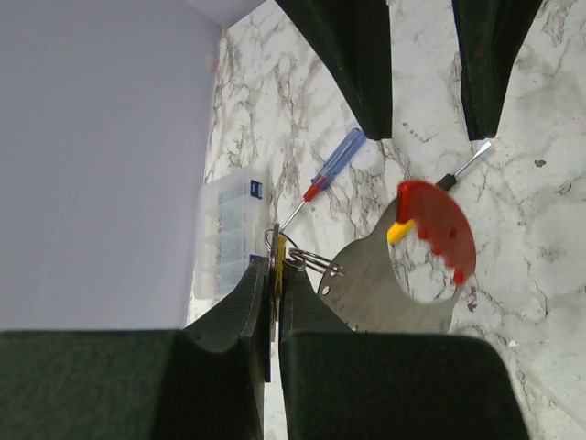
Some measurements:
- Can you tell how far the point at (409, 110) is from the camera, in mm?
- Approximately 447 mm
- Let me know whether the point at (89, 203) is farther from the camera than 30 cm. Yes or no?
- Yes
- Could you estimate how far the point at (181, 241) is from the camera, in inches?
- Approximately 27.2 in
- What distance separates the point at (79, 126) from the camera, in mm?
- Approximately 570 mm
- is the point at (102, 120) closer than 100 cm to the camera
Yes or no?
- Yes
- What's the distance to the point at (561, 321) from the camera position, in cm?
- Approximately 30.5 cm
